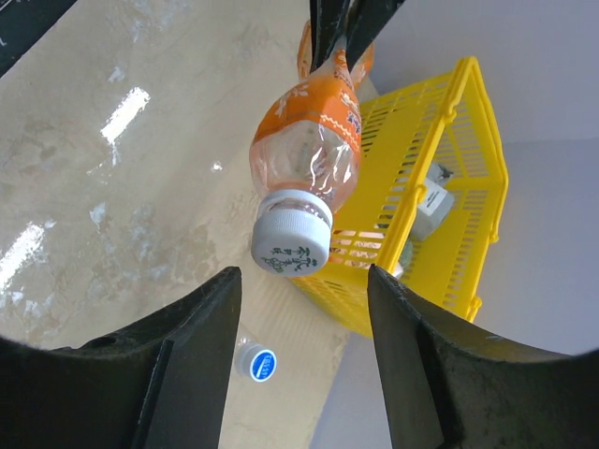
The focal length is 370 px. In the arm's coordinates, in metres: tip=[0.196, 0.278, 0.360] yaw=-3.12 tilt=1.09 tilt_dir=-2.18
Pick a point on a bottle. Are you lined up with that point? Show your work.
Bottle: at (255, 360)
Spot straight below the gripper: (303, 274)
Offset right in the image ≈ 0.098 m, ignoring height (the point only appears left of the landing spot because of the viewpoint)
Offset up in the image ≈ -0.113 m
Image right, in the arm's axes = (cos(yaw), sin(yaw)) = (cos(-3.12), sin(-3.12)) = (-1.000, -0.022)
Image up, in the arm's axes = (-sin(yaw), cos(yaw)) = (0.022, -1.000)
Move = offset right · image right + offset up · image up = 0.098 · (-1.000, -0.022) + (-0.113) · (0.022, -1.000) = (-0.100, 0.111) m
Target = tip + move = (0.196, 0.278) + (-0.100, 0.111) = (0.096, 0.389) m
Length of the move = √((-0.100)² + 0.111²) = 0.149 m
Lined up (within 0.02 m)? 0.149 ≥ 0.02, so no
